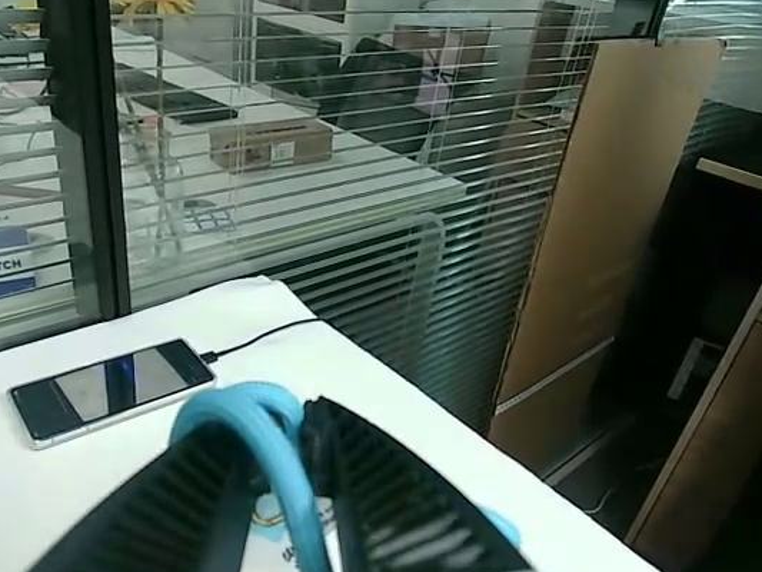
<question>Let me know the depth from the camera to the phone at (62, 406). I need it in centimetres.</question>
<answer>53.9cm.</answer>
